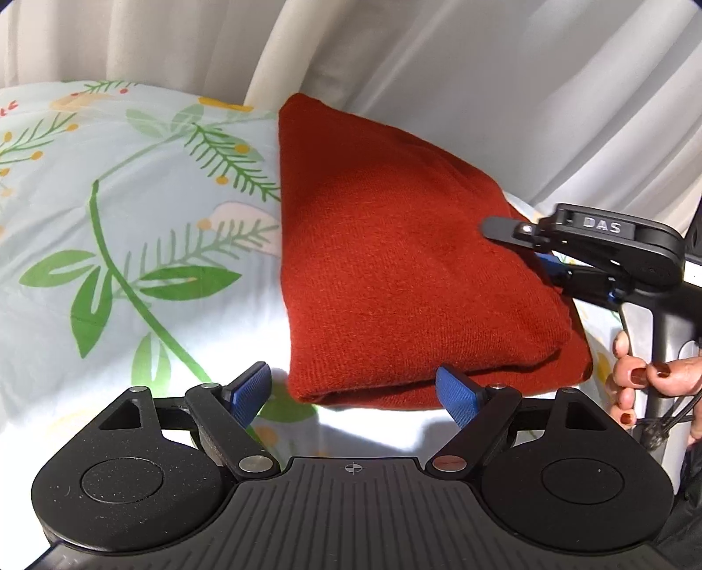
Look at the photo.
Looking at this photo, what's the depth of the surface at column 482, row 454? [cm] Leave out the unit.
6.4
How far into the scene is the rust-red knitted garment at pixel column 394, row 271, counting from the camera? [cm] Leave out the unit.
16.7
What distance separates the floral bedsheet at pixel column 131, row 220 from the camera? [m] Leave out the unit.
0.177
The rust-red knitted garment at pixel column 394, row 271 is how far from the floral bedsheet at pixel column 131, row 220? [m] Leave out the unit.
0.170
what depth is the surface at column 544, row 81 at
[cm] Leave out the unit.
31.4
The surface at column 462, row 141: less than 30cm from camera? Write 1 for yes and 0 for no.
0
